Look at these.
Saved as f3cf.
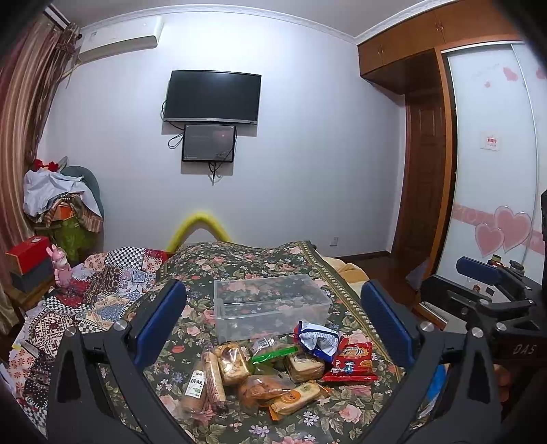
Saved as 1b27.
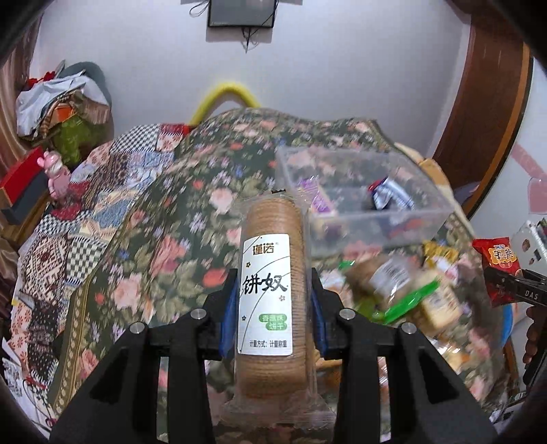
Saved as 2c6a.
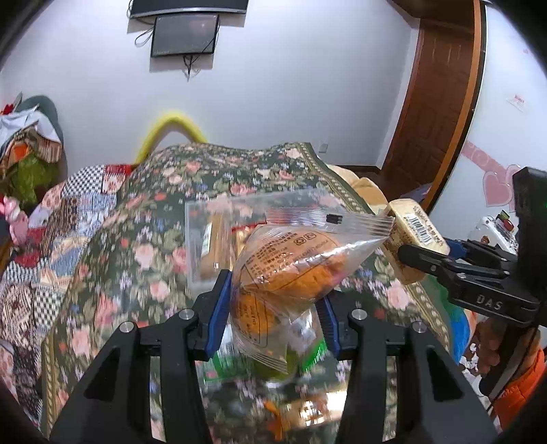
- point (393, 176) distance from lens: 2.01 meters.
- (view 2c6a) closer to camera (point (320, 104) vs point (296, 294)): Point (296, 294).
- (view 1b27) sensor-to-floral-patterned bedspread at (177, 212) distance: 0.28 meters.
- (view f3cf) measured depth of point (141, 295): 0.78 meters.
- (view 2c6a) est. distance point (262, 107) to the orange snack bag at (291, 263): 1.54 meters.
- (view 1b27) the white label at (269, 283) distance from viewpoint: 0.09 meters.
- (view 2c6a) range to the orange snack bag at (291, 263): 0.08 meters.
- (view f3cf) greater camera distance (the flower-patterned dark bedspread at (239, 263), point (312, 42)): Point (312, 42).
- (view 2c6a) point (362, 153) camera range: 2.06 meters.
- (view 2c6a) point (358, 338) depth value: 0.06 meters.
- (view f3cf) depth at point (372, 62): 1.46 meters.
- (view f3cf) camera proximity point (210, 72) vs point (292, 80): Point (210, 72).
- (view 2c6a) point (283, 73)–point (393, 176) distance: 1.58 meters.
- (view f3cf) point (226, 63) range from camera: 1.34 meters.
